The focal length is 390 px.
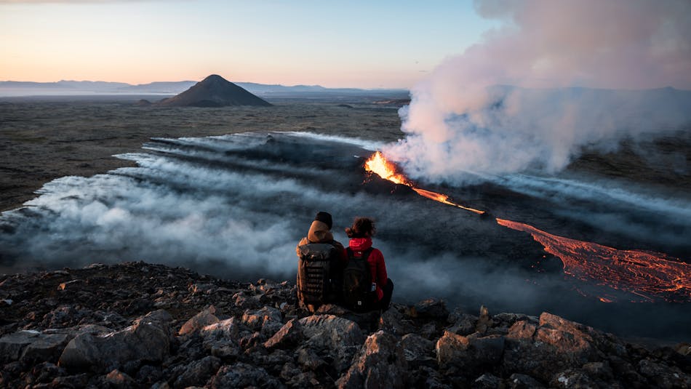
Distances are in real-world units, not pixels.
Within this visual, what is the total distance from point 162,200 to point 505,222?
53.2ft

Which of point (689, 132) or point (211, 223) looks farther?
point (689, 132)

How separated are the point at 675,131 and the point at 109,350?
73.8 metres

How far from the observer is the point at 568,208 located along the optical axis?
18844 mm

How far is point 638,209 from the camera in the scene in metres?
18.8

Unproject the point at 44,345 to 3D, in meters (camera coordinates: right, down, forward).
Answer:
(-3.54, 1.77, 4.54)

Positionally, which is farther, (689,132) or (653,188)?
(689,132)

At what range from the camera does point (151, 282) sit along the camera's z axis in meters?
9.32

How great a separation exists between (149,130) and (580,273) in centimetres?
4886

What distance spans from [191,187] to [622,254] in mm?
20615

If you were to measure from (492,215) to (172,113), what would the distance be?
2841 inches

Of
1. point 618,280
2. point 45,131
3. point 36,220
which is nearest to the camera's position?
point 618,280

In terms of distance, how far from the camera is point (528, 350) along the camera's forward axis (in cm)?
479

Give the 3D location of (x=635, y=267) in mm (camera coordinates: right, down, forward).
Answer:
(9815, 2463, 13078)

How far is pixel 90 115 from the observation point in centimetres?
6869

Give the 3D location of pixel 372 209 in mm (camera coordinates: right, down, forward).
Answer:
(1262, 707, 17875)

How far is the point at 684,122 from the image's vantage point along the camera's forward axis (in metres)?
73.5

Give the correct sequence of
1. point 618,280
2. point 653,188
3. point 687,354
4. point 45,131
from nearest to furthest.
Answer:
point 687,354, point 618,280, point 653,188, point 45,131

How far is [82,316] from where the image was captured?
695 centimetres

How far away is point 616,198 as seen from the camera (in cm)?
2077

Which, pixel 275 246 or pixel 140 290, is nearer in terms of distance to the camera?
pixel 140 290

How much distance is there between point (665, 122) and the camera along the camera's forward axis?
7338 centimetres

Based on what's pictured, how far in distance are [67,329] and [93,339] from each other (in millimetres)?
1675
